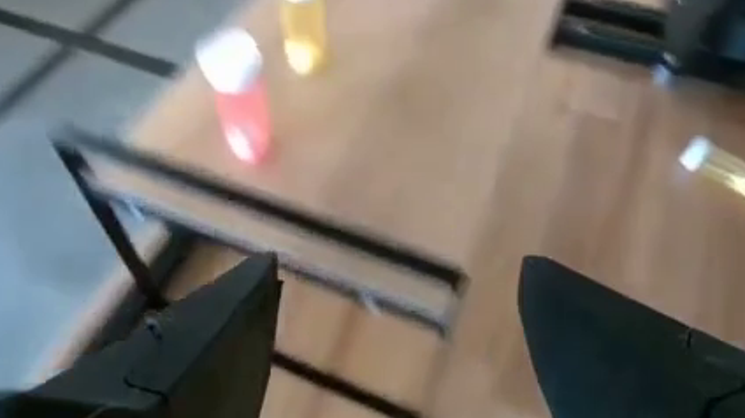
**Question:** Which way should the gripper move sideways to back away from the pale pink bottle at pixel (x=227, y=55), right or left, from the camera's view?
**Answer:** right

**Question:** After exchanging the two side halves of this picture, would the right half contain the pale pink bottle at pixel (x=227, y=55)?
**Answer:** yes

